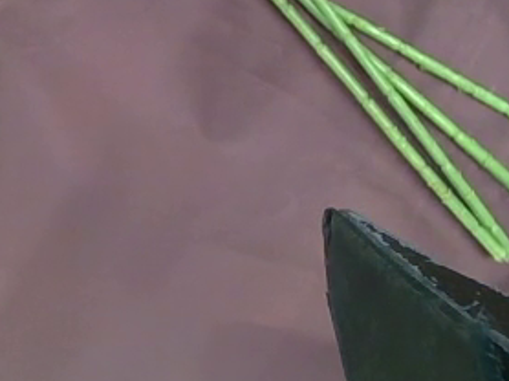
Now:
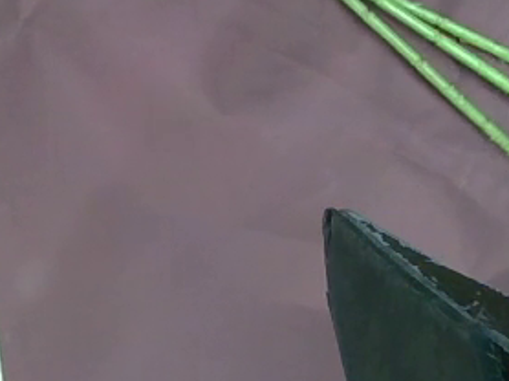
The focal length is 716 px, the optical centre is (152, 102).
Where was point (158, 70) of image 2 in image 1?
[122, 83]
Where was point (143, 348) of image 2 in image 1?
[102, 360]
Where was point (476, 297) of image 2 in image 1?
on the gripper
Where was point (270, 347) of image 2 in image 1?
[227, 360]
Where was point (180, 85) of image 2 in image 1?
[144, 98]
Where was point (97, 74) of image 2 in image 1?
[61, 85]
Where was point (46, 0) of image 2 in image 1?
[11, 9]
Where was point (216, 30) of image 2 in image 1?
[182, 44]
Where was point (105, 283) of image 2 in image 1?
[65, 294]
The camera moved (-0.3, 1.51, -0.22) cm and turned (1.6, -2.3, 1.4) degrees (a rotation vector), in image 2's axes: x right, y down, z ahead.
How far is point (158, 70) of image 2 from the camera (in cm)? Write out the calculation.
In image 1: (122, 83)
Lens distortion: small
With the camera's turn undone = (122, 83) rotated by (-1.6, 2.3, -1.4) degrees = (151, 103)
Shift in y = 103 − 70 = 33 px
Pixels from centre = 103 − 102 = 1 px
Depth = (focal length × move down − pixels from centre × move ahead) / shift = (716 × 1.51 − 1 × (-0.22)) / 33 = (1081.16 − (-0.22)) / 33 = 1081.38 / 33 = 32.8 cm
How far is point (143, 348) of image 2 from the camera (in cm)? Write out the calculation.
In image 1: (102, 360)
Lens distortion: small
With the camera's turn undone = (102, 360) rotated by (-1.6, 2.3, -1.4) degrees = (137, 383)
Shift in y = 383 − 348 = 35 px
Pixels from centre = 383 − 102 = 281 px
Depth = (focal length × move down − pixels from centre × move ahead) / shift = (716 × 1.51 − 281 × (-0.22)) / 35 = (1081.16 − (-61.82)) / 35 = 1142.98 / 35 = 32.7 cm
